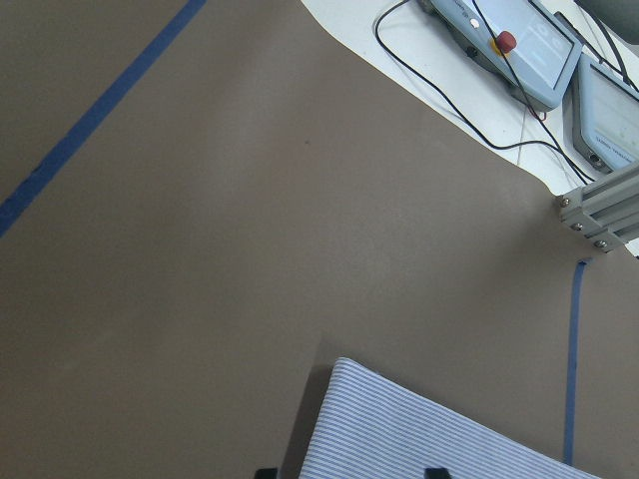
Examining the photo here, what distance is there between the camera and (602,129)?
2.373ft

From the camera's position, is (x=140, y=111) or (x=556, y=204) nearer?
(x=140, y=111)

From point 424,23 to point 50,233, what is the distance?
597 millimetres

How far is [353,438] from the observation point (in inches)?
10.63

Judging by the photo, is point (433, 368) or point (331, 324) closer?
point (331, 324)

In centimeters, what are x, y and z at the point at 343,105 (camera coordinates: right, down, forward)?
(1.9, -11.0, 37.3)

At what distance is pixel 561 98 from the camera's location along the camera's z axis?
2.267 ft

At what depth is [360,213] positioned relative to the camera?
33.9 cm

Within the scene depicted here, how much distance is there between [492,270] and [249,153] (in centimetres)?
21.5

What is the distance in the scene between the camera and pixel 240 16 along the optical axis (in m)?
0.36

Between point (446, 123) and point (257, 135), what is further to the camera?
point (446, 123)

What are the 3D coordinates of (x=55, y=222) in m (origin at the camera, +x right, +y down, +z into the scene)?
(-0.138, -0.011, 0.243)

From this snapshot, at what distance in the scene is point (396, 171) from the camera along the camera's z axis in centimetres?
37.3

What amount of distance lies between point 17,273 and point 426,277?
0.26 m

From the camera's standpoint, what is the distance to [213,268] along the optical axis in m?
0.27

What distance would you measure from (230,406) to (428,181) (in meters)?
0.24

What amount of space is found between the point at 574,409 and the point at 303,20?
1.246ft

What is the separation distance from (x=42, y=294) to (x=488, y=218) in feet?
1.10

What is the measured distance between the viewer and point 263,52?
35.4 cm

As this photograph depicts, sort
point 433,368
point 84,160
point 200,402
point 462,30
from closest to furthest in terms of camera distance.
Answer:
point 200,402 < point 84,160 < point 433,368 < point 462,30

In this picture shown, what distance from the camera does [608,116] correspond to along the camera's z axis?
74.8cm

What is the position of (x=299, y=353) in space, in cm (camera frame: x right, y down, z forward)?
(-1.2, 6.6, 27.6)

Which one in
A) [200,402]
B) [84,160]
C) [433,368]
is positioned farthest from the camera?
[433,368]
